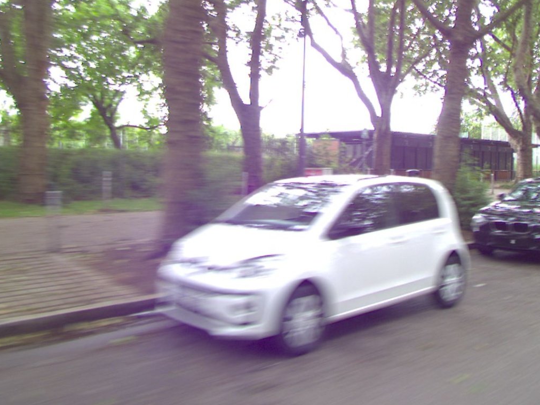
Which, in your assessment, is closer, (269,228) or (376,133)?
(269,228)

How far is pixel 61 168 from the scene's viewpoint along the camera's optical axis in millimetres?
14509

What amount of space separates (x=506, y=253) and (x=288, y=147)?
37.5ft

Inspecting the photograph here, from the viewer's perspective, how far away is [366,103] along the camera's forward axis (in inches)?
913

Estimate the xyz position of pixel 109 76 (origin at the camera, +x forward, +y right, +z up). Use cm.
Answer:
(2153, -670, 506)

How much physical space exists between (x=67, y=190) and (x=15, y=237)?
6.02m

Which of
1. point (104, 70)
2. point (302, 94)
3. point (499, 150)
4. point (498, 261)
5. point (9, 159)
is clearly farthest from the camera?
point (499, 150)

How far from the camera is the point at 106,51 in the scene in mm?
20826

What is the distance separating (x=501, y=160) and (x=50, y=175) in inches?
1713

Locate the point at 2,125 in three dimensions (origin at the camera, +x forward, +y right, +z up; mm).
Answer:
(13550, -7001, 1934)

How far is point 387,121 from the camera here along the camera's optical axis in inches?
862

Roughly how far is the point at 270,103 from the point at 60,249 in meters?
11.2

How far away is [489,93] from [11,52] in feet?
83.4

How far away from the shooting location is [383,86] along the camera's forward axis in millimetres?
22237

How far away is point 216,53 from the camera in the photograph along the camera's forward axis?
18190 mm

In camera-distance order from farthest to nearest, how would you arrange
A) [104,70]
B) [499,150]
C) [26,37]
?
[499,150]
[104,70]
[26,37]

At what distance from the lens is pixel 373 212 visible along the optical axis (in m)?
5.96

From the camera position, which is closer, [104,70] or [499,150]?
[104,70]

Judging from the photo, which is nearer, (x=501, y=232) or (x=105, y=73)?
(x=501, y=232)

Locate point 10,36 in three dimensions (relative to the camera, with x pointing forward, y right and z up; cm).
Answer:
(1361, -689, 425)

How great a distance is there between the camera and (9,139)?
45.4ft

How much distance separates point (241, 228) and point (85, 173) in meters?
12.7

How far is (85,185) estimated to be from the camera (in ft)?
53.7
